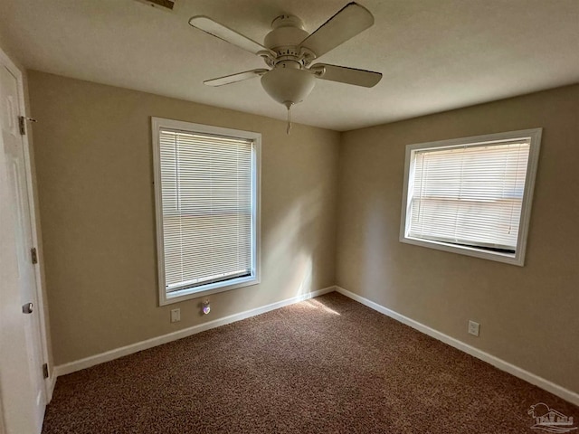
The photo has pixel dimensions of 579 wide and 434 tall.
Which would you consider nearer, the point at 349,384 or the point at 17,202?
the point at 17,202

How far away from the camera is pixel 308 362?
2.32m

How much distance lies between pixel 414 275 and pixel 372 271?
56 centimetres

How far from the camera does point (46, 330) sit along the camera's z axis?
193 cm

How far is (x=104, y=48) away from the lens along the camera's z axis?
1481 millimetres

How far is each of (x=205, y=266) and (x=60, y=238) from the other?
1217 mm

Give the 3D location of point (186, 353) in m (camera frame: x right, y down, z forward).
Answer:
(-0.94, 1.25, 2.40)

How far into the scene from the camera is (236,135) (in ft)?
8.94

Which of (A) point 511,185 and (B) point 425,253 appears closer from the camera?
(A) point 511,185

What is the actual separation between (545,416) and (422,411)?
83 cm

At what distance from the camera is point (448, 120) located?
2.52 metres

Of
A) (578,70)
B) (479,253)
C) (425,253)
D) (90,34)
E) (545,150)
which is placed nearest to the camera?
(90,34)

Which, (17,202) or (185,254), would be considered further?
(185,254)

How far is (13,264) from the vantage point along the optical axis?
3.36 ft

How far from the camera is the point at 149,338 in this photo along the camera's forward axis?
8.07ft

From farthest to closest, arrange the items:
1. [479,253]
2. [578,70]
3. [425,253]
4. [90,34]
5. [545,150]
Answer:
[425,253], [479,253], [545,150], [578,70], [90,34]

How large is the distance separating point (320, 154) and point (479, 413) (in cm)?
287

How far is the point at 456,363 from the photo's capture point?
7.66 feet

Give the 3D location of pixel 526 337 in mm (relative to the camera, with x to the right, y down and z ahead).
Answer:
(1916, 978, 2127)

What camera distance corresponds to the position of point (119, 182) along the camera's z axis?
2.17m

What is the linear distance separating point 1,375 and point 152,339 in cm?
183

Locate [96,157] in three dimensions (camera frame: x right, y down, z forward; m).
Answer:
(-1.51, -0.46, 2.05)

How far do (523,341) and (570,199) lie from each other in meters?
1.18
